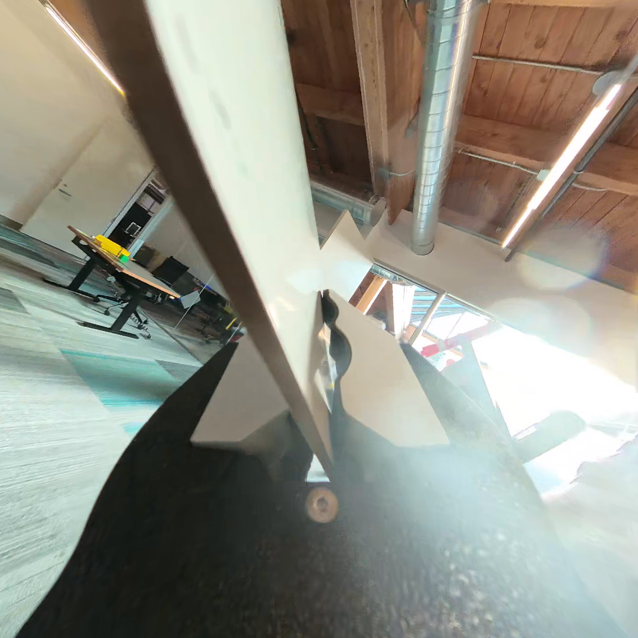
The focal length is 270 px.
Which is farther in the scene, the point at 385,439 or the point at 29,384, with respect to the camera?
the point at 29,384

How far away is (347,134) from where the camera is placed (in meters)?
3.370

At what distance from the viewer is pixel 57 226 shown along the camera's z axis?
455.0 cm

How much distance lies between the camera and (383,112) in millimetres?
2123

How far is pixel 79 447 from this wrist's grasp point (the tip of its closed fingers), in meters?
1.860

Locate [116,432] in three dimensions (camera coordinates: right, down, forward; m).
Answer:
(-1.225, 0.686, 1.619)

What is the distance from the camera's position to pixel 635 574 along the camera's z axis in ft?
0.723

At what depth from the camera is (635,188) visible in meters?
1.853

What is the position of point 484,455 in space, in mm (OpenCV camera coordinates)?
(38, 31, 62)

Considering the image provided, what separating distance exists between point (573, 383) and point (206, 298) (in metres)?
4.589

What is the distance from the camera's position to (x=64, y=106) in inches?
159.63

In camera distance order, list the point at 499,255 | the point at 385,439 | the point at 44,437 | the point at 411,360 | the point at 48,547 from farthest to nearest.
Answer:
the point at 499,255
the point at 44,437
the point at 48,547
the point at 411,360
the point at 385,439

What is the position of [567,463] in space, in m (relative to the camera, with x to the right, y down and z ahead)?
(1.411, 0.819, 1.519)

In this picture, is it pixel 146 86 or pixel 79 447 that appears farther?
pixel 79 447

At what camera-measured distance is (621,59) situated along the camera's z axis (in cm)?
158.9

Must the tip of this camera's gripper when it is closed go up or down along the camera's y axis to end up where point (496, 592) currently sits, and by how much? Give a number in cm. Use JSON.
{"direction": "down", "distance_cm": 5.6}

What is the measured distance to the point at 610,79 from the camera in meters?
1.617

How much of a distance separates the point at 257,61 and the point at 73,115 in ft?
20.984

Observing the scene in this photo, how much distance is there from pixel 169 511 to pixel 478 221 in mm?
4052

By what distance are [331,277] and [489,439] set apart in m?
2.907

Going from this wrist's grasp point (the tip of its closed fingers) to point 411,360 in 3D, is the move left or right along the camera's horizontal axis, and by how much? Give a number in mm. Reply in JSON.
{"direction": "right", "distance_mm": 30}

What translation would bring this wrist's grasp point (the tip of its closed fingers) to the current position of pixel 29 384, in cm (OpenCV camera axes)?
(-167.7, 39.6, 140.0)

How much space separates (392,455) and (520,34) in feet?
9.283

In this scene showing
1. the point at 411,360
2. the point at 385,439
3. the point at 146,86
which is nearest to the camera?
the point at 146,86

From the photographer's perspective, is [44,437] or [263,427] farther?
[44,437]

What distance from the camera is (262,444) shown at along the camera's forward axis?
0.066 m

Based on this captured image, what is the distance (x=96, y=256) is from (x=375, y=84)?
312.4 centimetres
